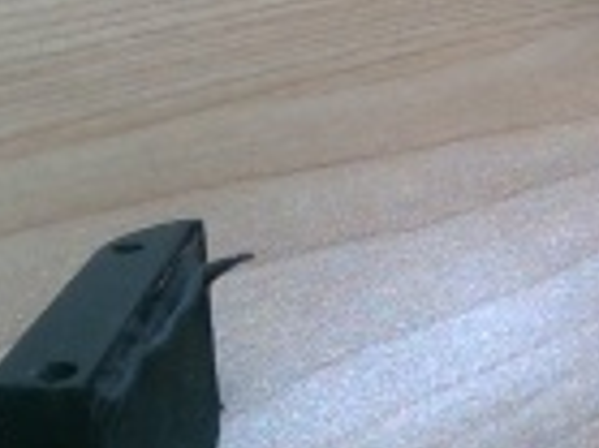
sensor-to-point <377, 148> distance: 136 millimeters.
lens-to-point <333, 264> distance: 124 millimeters.
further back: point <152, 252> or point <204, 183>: Point <204, 183>.
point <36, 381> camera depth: 68 millimeters.
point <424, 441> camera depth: 111 millimeters.
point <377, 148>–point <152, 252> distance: 56 millimeters.
